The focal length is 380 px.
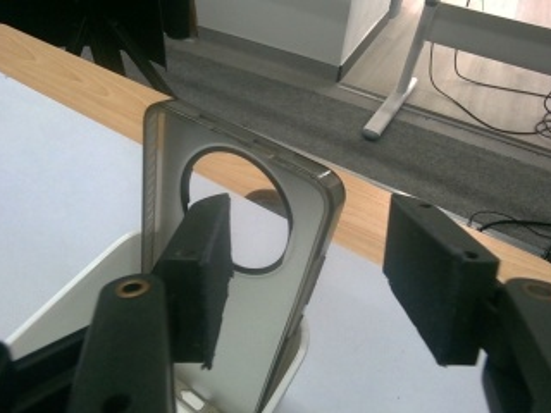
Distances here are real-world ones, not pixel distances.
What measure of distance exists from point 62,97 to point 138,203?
230 millimetres

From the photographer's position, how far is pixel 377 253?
31.8 centimetres

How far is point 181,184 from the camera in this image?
154 mm

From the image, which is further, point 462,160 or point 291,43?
point 291,43

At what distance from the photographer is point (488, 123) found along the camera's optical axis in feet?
5.04

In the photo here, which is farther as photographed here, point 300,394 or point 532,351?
point 300,394

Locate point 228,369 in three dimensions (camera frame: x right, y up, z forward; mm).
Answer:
(-24, -82, 188)

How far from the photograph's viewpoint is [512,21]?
1.27 m

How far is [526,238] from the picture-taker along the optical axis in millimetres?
1155

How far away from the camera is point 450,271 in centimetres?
7.3

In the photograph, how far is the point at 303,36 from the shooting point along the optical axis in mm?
1600

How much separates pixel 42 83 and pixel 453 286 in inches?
21.04

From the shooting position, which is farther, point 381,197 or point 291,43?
point 291,43

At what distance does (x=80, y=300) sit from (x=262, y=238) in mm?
155

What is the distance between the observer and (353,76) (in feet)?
5.60

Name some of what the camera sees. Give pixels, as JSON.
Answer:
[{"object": "phone case", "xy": [241, 258]}]

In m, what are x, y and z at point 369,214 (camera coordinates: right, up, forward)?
(0.086, -0.007, 0.346)

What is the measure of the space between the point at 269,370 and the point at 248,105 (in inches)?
56.48
